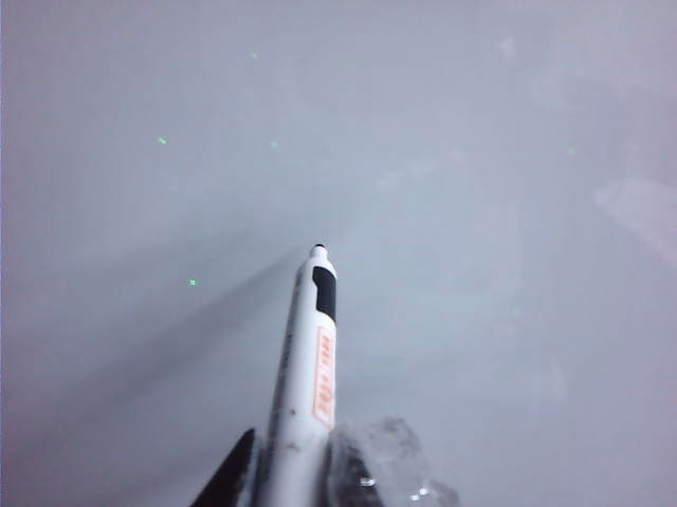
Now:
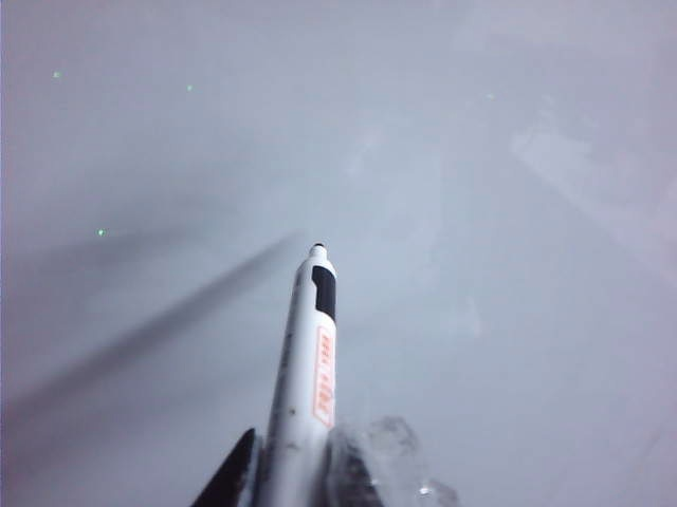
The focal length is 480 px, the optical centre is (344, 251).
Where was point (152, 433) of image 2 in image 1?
hidden
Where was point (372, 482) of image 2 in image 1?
moved
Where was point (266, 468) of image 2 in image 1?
on the gripper
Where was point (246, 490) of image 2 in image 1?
on the gripper
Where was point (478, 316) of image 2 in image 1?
[564, 389]
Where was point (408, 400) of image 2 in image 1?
[489, 471]
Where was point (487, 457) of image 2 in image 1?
out of view
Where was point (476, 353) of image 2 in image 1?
[562, 427]
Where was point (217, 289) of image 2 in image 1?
hidden
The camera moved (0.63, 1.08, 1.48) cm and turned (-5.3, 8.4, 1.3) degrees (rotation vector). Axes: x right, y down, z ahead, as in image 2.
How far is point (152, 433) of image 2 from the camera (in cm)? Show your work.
In image 1: hidden, so can't triangulate
Depth ≈ 30.0 cm
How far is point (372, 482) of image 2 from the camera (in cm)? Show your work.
In image 1: it moved, so can't triangulate
Depth ≈ 7.9 cm
